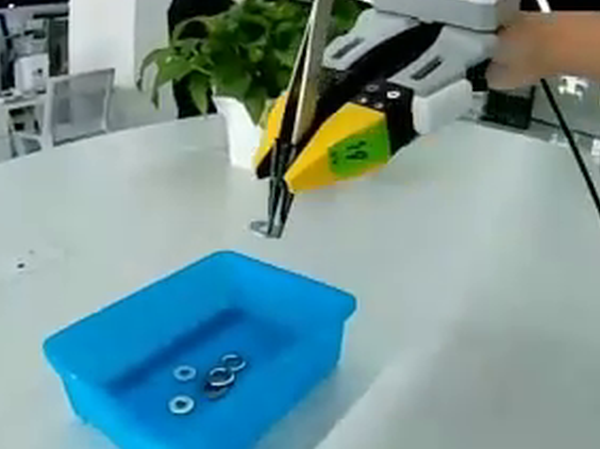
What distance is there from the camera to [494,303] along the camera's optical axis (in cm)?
39.7

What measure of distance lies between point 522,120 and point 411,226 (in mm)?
5280

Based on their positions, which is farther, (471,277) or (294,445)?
(471,277)

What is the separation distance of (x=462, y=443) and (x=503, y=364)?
0.097 m

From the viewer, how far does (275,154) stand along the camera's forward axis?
19.3cm

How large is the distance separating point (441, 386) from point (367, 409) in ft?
0.196

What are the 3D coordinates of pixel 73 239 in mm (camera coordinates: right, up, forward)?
(-268, -11, 485)

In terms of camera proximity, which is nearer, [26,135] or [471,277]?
[471,277]

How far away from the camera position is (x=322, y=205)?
2.054 feet

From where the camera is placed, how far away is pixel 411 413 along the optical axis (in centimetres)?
26.0

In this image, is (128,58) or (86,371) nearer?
(86,371)

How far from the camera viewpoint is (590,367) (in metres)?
0.302

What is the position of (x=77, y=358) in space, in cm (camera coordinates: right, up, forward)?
(-13.9, -7.9, 24.5)

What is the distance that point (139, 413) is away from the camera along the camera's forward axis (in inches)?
9.64

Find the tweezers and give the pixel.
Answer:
(292, 94)

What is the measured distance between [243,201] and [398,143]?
44.6cm

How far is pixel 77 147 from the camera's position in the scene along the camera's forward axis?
0.983 m

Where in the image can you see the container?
(120, 343)

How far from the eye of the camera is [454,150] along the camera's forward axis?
1140 mm

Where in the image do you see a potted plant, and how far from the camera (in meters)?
(226,50), 0.673 meters
